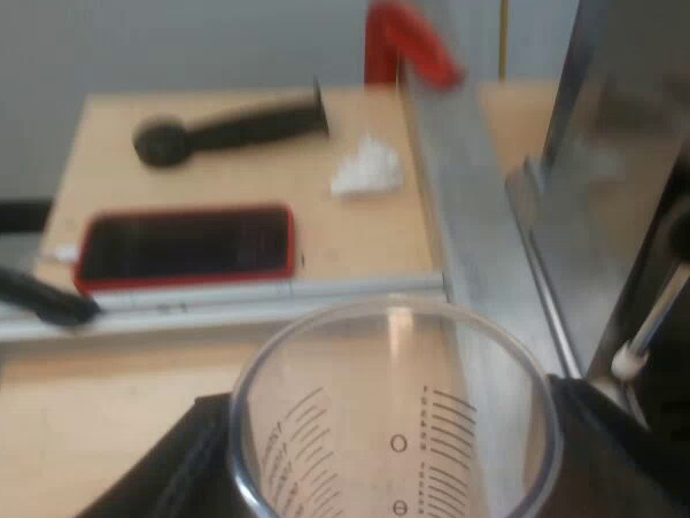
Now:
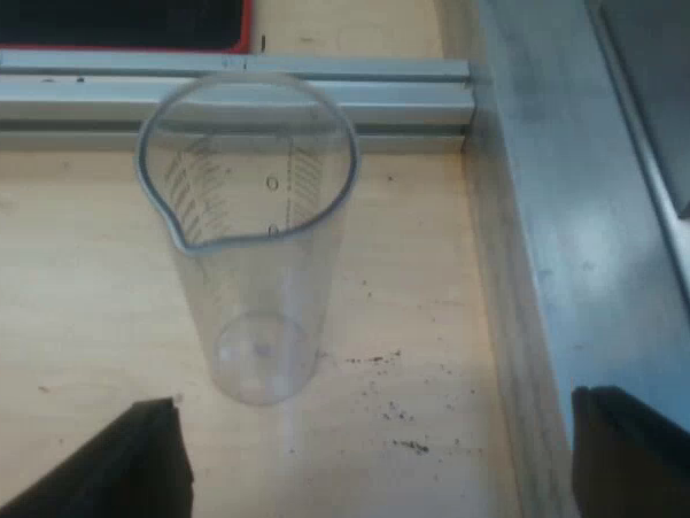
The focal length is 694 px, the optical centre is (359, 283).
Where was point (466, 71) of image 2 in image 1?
[441, 281]
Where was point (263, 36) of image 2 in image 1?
[302, 255]
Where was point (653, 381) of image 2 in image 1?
hidden
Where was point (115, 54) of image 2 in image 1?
[206, 288]
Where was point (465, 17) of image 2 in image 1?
[439, 242]
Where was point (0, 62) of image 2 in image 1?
[133, 302]
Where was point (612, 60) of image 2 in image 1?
[538, 272]
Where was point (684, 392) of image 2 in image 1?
hidden
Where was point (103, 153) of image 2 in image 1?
[199, 352]
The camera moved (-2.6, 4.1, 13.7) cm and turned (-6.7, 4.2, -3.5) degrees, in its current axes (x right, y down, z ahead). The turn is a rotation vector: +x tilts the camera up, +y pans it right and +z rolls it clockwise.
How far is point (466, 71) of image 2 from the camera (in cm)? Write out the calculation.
In image 1: (441, 281)
Lens distortion: small
Without the rotation = (441, 281) rotated by (6.7, -4.2, 3.5) degrees = (393, 203)
Parallax in y = 203 - 71 = 132 px
Pixels from centre = 203 - 283 = -80 px
Depth = (focal length * move down - pixels from centre * move ahead) / parallax = (694 * 4.1 - (-80) * 13.7) / 132 = (2845.4 - (-1096)) / 132 = 3941.4 / 132 = 29.9 cm
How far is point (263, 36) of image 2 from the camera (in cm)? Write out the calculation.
In image 1: (302, 255)
Lens distortion: small
Without the rotation = (302, 255) rotated by (6.7, -4.2, 3.5) degrees = (254, 167)
Parallax in y = 167 - 36 = 131 px
Pixels from centre = 167 - 283 = -116 px
Depth = (focal length * move down - pixels from centre * move ahead) / parallax = (694 * 4.1 - (-116) * 13.7) / 131 = (2845.4 - (-1589.2)) / 131 = 4434.6 / 131 = 33.9 cm
